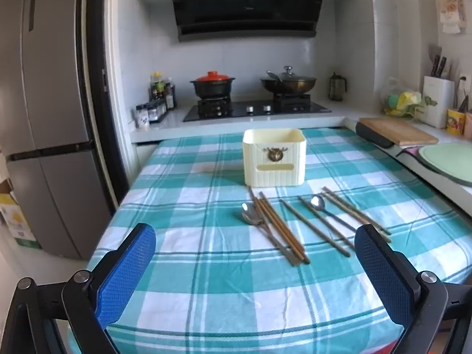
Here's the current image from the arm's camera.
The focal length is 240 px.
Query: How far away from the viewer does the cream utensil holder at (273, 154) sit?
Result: 59.6 cm, roughly.
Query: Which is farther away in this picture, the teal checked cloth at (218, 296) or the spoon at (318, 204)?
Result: The spoon, it's more distant.
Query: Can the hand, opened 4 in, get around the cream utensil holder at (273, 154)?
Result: Nope
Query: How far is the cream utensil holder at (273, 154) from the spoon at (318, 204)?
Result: About 16.7 cm apart.
